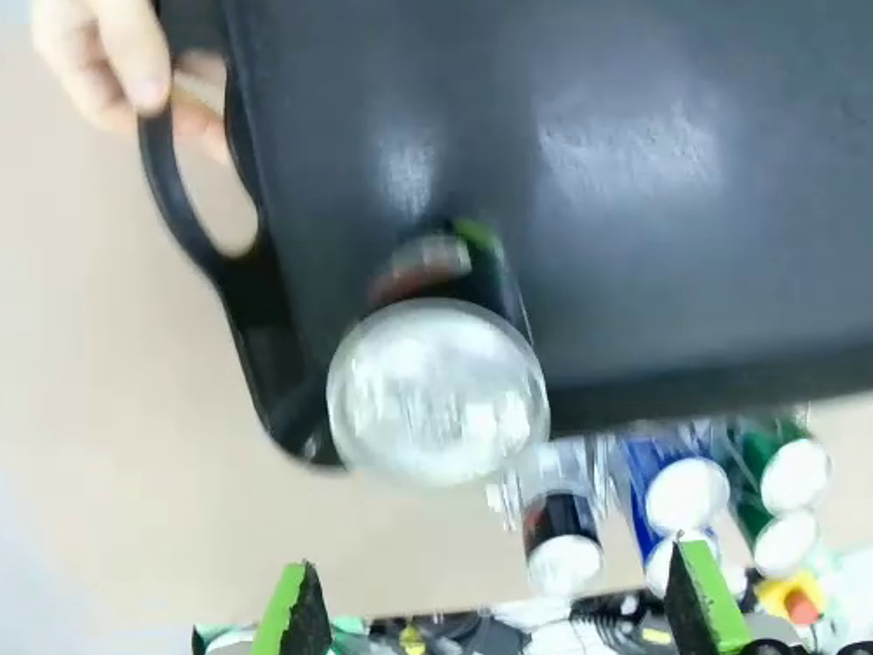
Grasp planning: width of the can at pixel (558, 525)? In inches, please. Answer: 2 inches
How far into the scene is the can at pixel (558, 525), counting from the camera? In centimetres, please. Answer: 40 centimetres
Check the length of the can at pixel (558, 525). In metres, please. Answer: 0.07 metres
